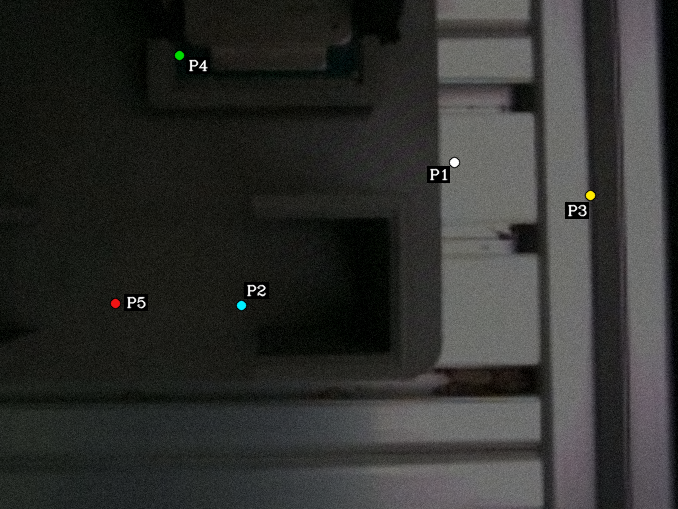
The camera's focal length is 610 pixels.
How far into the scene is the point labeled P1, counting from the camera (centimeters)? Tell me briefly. The point labeled P1 sits 17.1 centimetres from the camera.
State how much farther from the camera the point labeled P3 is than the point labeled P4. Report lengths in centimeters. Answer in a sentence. From the viewpoint, the point labeled P3 is farther than the point labeled P4 by approximately 2.8 centimetres.
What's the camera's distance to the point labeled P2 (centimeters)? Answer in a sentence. The camera is separated from the point labeled P2 by 16.2 centimetres.
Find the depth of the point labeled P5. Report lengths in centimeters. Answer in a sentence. From the lens, the point labeled P5 is about 15.8 centimetres away.
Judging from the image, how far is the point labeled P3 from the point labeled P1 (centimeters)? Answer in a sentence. The straight-line distance between the point labeled P3 and the point labeled P1 is 4.1 centimetres.
